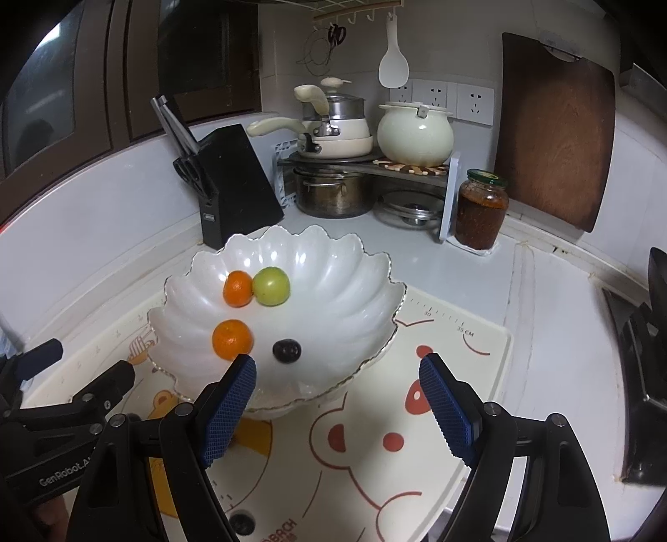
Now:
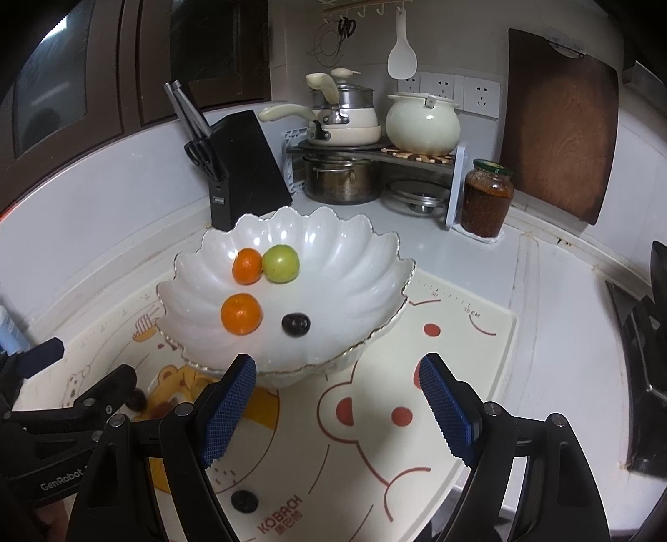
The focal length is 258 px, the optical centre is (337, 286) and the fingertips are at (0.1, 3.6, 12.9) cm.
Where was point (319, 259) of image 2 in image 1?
[310, 280]
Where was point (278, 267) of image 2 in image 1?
[268, 290]
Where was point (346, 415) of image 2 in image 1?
[338, 441]
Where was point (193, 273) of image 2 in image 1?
[184, 298]
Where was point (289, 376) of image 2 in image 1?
[279, 411]
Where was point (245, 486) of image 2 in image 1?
[242, 510]
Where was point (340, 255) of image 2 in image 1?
[331, 276]
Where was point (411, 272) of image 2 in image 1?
[402, 297]
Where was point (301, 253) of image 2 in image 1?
[292, 275]
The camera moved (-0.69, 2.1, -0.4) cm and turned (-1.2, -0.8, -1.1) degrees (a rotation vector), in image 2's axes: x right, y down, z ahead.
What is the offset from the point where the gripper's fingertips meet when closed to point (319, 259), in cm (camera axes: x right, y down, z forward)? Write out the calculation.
Match in image 1: (310, 280)
Lens distortion: small
Corrected for the turn = (310, 280) rotated by (1.2, 0.8, 1.1) degrees = (314, 274)
Shift in y = 274 − 259 = 15 px
Pixels from centre = 274 − 286 = -12 px
Depth = (focal length × move down − pixels from centre × move ahead) / shift = (258 × 2.1 − (-12) × (-0.4)) / 15 = (541.8 − 4.8) / 15 = 537 / 15 = 35.8 cm
Right of the camera = (x − centre x) × depth / focal length = (319 − 337) × 35.8 / 258 = -2.5 cm
Down from the camera = (y − centre y) × depth / focal length = (259 − 286) × 35.8 / 258 = -3.7 cm
From the fingertips = (right, down, depth) − fingertips = (-2.5, -3.7, 35.8) − (0.1, 3.6, 12.9) = (-2.6, -7.3, 22.9) cm
Between the fingers? no
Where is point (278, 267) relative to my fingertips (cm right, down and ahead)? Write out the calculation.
Match in image 1: (268, 290)
Lens distortion: too large to triangulate
Depth ≈ 31.1 cm
Right of the camera ≈ -7.3 cm
Down from the camera ≈ -2.4 cm
From the fingertips = (right, down, depth) − fingertips = (-7.3, -2.4, 31.1) − (0.1, 3.6, 12.9) = (-7.4, -6.0, 18.2) cm
Between the fingers? no
